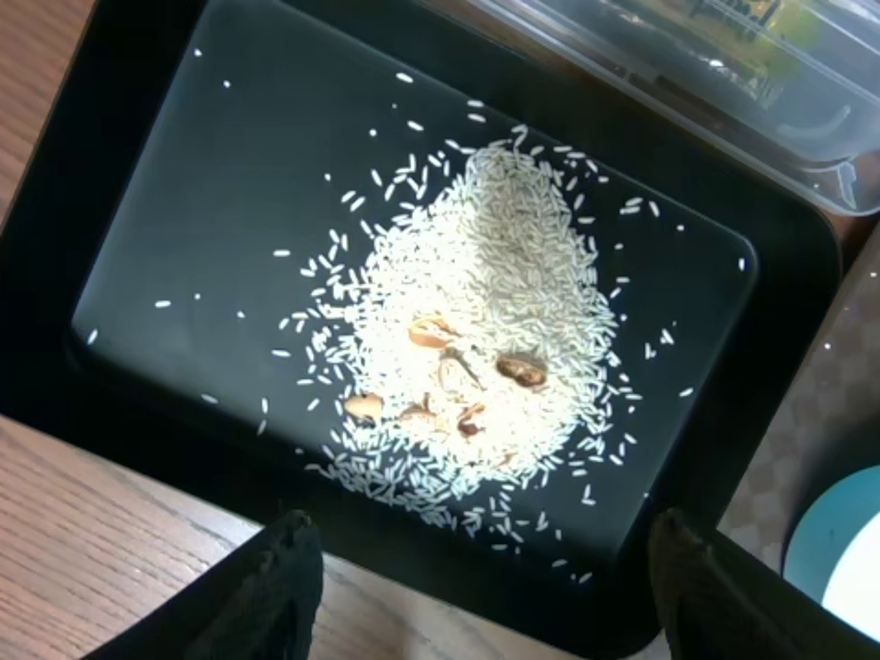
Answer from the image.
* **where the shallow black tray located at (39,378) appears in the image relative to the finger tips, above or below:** above
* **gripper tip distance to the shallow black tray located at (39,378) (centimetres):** 21
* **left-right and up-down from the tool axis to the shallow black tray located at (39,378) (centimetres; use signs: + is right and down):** [-17, 4]
